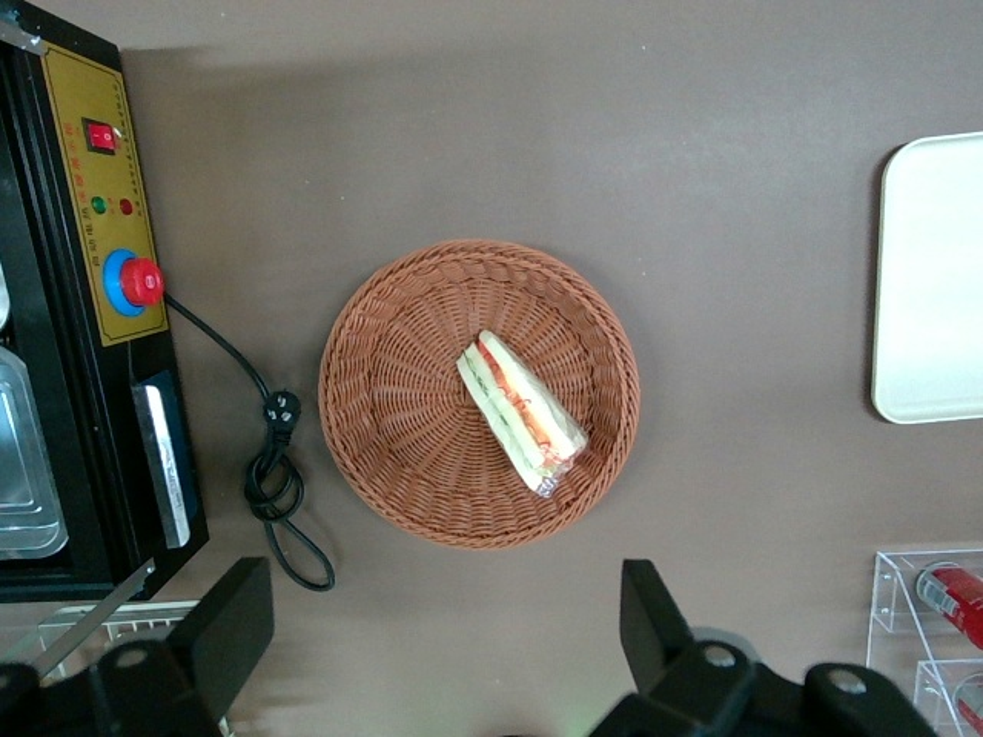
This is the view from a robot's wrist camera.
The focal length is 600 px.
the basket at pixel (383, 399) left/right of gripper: Left.
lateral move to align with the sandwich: Right: 0.036 m.
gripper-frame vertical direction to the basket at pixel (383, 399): Down.
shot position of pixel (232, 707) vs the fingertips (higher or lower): Lower.
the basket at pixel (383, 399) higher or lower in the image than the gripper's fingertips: Higher.
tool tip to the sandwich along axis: 0.338 m.
